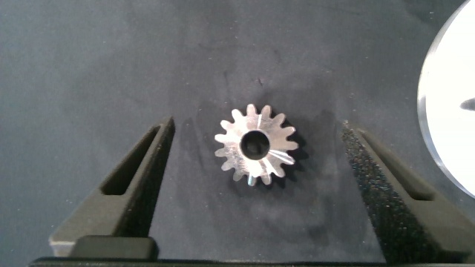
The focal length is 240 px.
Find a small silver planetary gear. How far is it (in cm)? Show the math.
Pixel: (257, 144)
Edge pixels: (224, 144), (297, 144)
Span in pixels = 297 − 224 = 73 px
Actual span ≈ 3.7 cm
Depth = focal length × actual span ÷ span in pixels = 240 × 3.7 ÷ 73 = 12.2 cm
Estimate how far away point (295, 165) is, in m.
0.145
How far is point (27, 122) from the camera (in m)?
0.161
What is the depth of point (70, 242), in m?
0.062
